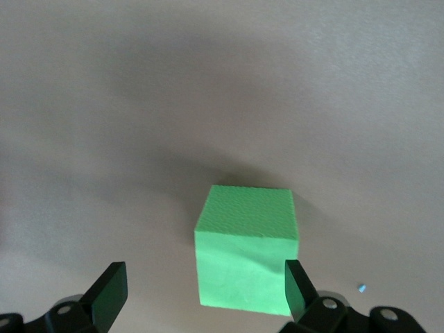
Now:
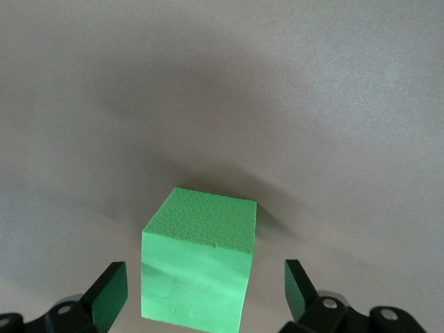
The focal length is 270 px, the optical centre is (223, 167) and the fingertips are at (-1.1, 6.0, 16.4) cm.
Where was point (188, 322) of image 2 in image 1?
[243, 306]
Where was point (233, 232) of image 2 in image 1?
[276, 221]
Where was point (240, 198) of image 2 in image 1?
[274, 187]
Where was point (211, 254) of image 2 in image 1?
[259, 243]
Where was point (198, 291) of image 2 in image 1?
[250, 278]
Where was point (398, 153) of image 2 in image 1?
[424, 131]
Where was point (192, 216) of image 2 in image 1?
[235, 210]
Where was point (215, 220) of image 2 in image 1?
[257, 213]
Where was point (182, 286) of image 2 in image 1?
[235, 275]
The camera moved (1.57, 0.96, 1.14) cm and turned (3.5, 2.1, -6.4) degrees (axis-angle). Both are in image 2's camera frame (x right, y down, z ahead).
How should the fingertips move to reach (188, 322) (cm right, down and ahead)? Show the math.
Same point in image 1: (243, 306)
Lens distortion: small
Corrected for the turn = (243, 306) rotated by (-3.5, -2.1, 6.4) degrees = (217, 328)
Parallax in x = 217 - 188 = 29 px
Pixels from centre = 217 - 223 = -6 px
Depth = (focal length * move right - pixels from centre * move ahead) / parallax = (270 * 1.57 - (-6) * 1.14) / 29 = (423.9 - (-6.84)) / 29 = 430.74 / 29 = 14.9 cm
Right of the camera ≈ -2.0 cm
Down from the camera ≈ 8.7 cm
Offset = (right, down, depth) - fingertips = (-2.0, 8.7, 14.9) - (-1.1, 6.0, 16.4) = (-0.9, 2.7, -1.5) cm
Between the fingers? no
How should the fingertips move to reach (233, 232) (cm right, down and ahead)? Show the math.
Same point in image 1: (276, 221)
Lens distortion: small
Corrected for the turn = (276, 221) rotated by (-3.5, -2.1, 6.4) degrees = (259, 243)
Parallax in x = 259 - 233 = 26 px
Pixels from centre = 259 - 223 = 36 px
Depth = (focal length * move right - pixels from centre * move ahead) / parallax = (270 * 1.57 - 36 * 1.14) / 26 = (423.9 - 41.04) / 26 = 382.86 / 26 = 14.7 cm
Right of the camera = (x - centre x) * depth / focal length = (233 - 223) * 14.7 / 270 = 0.5 cm
Down from the camera = (y - centre y) * depth / focal length = (232 - 167) * 14.7 / 270 = 3.5 cm
Offset = (right, down, depth) - fingertips = (0.5, 3.5, 14.7) - (-1.1, 6.0, 16.4) = (1.6, -2.5, -1.7) cm
Between the fingers? no
